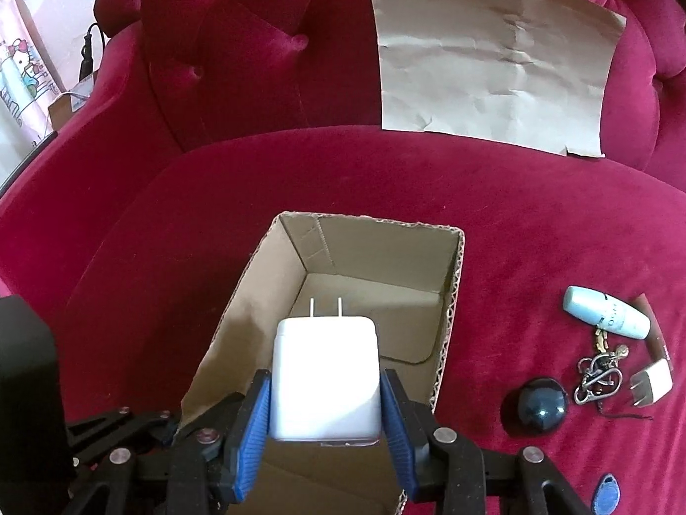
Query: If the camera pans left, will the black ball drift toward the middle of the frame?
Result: no
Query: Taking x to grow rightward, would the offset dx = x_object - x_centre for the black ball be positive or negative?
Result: positive
